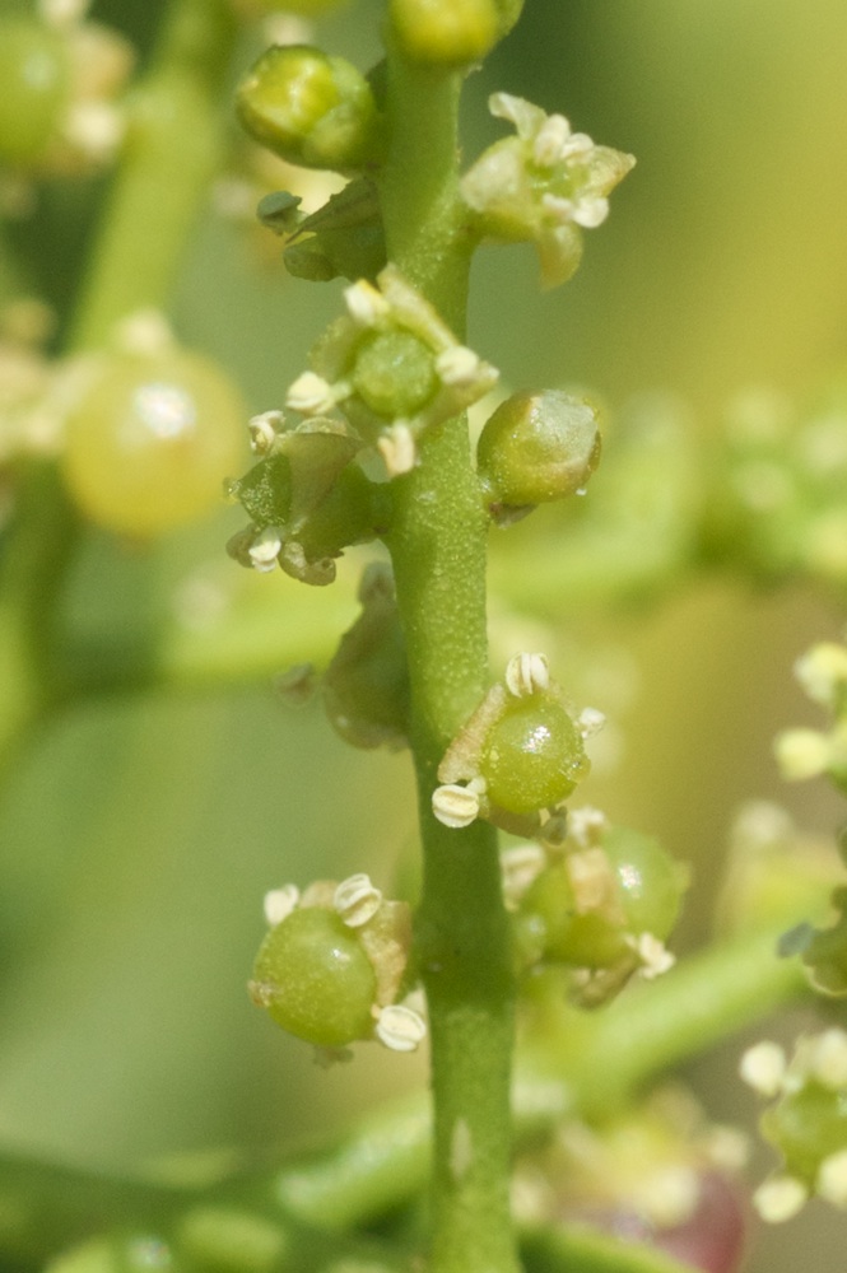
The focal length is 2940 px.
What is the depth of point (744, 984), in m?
0.065
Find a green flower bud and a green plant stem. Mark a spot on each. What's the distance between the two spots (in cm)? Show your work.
Green flower bud: pixel (371, 671), depth: about 4.8 cm
Green plant stem: pixel (555, 1077), depth: about 6.6 cm
Offset across the image: about 1.0 cm
Depth offset = 6.6 - 4.8 = 1.8 cm
Distance = sqrt(offset across the image^2 + depth offset^2) = sqrt(1.0^2 + 1.8^2) = 2.1 cm
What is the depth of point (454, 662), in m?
0.046
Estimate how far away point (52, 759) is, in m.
0.091
